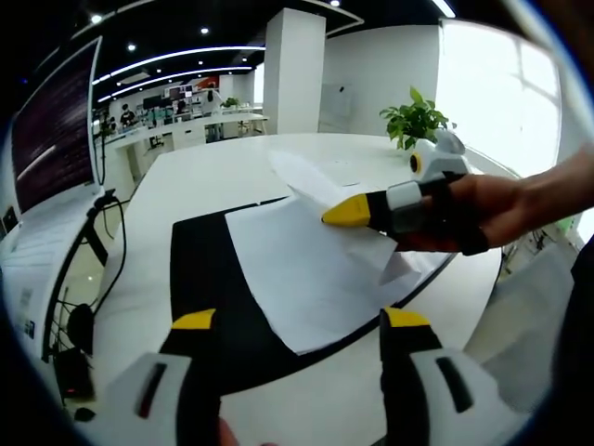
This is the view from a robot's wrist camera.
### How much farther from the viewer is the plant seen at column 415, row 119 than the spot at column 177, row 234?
That's about 0.416 m.

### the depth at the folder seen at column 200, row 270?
Roughly 0.252 m from the viewpoint.

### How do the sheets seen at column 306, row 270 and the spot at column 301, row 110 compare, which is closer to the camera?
The closer one is the sheets seen at column 306, row 270.

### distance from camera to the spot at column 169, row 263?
Approximately 0.255 m.

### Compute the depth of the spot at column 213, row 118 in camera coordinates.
Approximately 2.303 m.

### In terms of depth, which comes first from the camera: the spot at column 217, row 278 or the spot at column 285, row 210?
Closer: the spot at column 217, row 278

